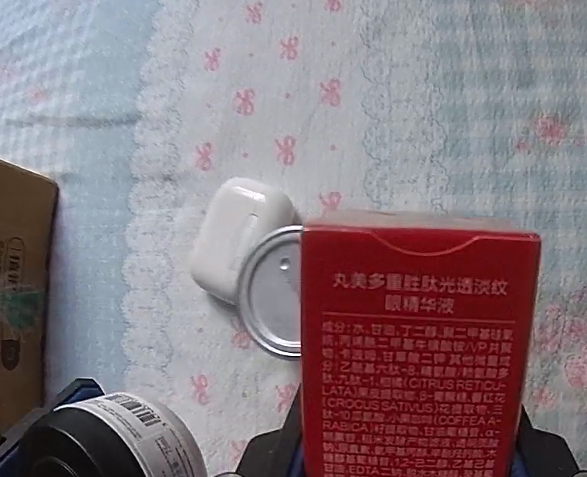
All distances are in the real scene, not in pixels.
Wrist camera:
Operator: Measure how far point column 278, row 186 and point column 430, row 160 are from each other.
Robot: The distance separating point column 278, row 186 and point column 430, row 160 is roughly 7.5 centimetres.
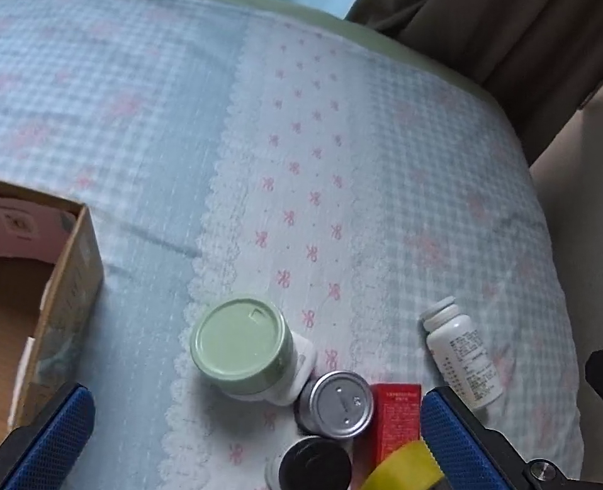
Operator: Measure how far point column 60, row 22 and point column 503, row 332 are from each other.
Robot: The distance separating point column 60, row 22 and point column 503, row 332 is roughly 72.3 centimetres.
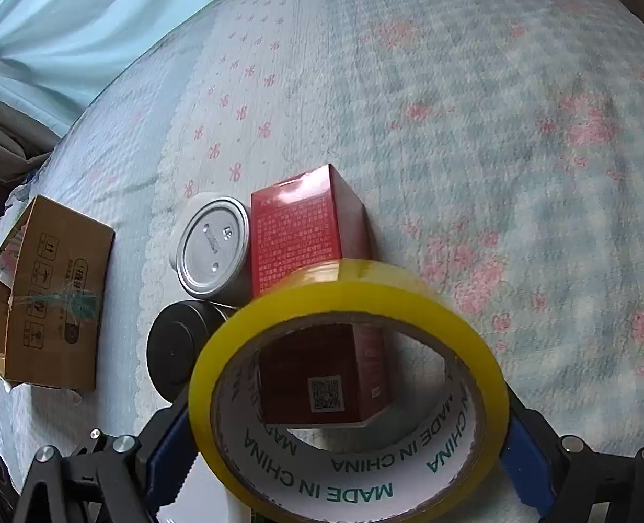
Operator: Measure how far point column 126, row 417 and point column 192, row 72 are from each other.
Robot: The distance separating point column 126, row 417 and point column 192, row 72 is roughly 37.5 centimetres.
